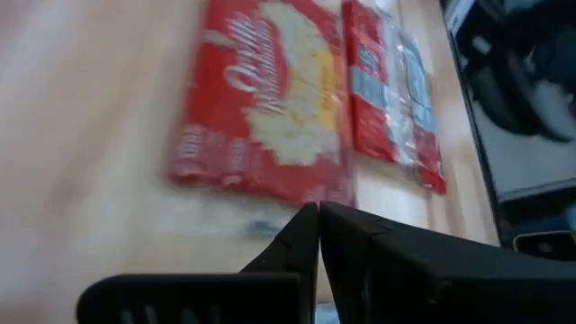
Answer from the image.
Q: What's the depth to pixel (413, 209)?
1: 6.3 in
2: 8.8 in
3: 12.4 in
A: 2
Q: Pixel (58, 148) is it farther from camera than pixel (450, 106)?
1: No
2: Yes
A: 1
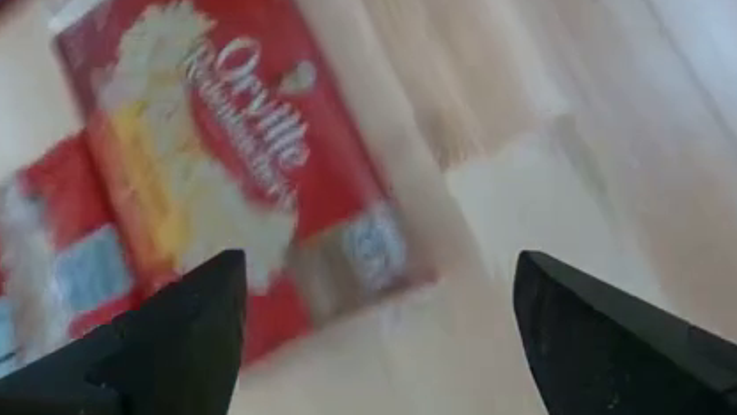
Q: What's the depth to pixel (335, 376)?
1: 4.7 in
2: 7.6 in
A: 2
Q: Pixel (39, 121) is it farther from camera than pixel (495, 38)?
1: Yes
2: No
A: 1
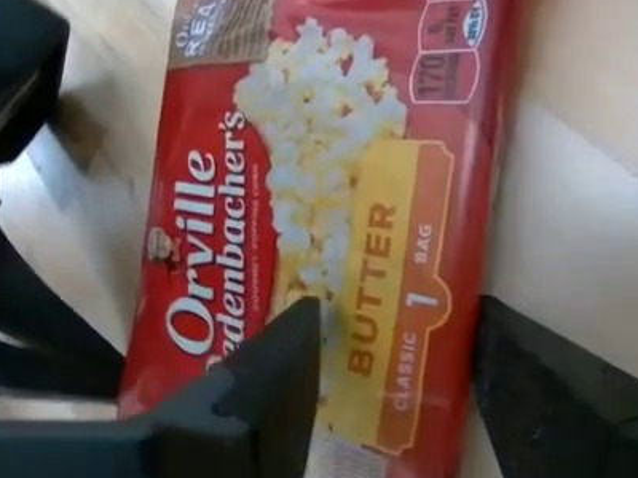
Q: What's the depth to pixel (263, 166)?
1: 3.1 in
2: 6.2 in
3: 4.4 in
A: 3
